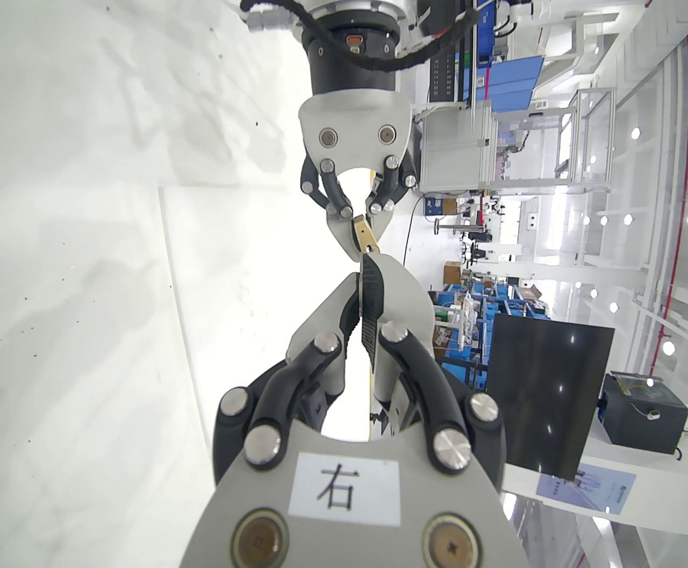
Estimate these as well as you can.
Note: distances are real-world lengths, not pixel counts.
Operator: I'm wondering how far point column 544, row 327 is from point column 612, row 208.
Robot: Approx. 535.6 cm.
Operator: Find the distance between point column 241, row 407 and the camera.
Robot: Approx. 7.0 cm.
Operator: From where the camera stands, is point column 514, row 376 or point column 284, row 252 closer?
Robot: Point column 284, row 252.
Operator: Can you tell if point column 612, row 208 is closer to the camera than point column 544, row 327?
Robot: No.
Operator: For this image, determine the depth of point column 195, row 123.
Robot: Approx. 22.9 cm.
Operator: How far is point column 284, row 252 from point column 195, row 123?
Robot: Approx. 17.2 cm.
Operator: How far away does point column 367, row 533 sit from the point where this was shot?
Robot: Approx. 4.9 cm.
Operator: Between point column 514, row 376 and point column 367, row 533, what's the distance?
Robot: Approx. 244.4 cm.
